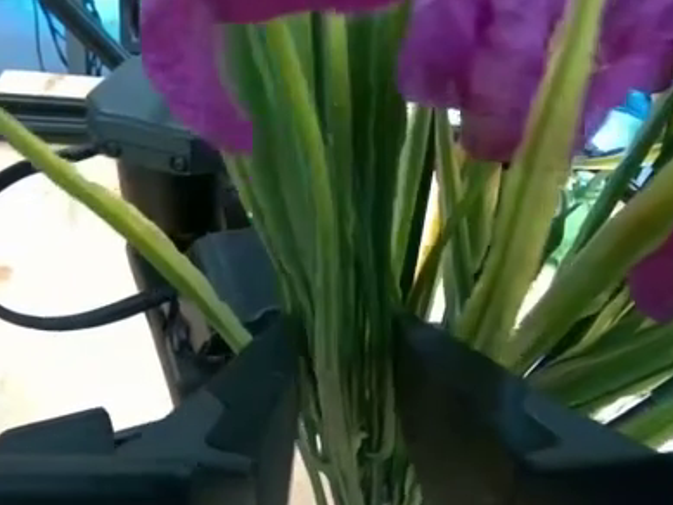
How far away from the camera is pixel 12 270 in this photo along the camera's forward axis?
15.83 inches

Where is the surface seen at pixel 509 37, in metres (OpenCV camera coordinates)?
(0.021, -0.026, 0.069)

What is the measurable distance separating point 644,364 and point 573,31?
2.41 inches

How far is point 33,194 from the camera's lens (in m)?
0.48

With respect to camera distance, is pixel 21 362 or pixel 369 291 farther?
pixel 21 362

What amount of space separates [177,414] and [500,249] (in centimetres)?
5.3

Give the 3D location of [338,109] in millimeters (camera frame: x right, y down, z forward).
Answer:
(0, -22, 86)

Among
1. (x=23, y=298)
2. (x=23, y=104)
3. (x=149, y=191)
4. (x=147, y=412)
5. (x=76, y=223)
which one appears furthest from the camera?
(x=23, y=104)

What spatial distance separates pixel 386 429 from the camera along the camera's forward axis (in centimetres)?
11.1

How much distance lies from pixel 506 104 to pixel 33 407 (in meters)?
0.33

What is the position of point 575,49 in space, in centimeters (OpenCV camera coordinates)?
(2.9, -2.4, 6.8)

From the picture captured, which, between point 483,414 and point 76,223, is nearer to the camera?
point 483,414

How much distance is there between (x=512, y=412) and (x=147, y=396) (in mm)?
310

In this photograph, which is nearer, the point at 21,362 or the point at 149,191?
the point at 149,191

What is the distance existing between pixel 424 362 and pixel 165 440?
41 mm

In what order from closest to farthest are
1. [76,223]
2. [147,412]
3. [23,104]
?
1. [147,412]
2. [76,223]
3. [23,104]

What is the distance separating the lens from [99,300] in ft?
1.30

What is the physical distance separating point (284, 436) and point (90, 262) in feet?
1.29

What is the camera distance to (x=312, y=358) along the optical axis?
0.343ft

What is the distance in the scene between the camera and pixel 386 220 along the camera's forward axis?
3.78 inches

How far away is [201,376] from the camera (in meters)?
0.21

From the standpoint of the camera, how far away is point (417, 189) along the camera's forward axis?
0.320 feet

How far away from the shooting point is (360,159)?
0.298 feet
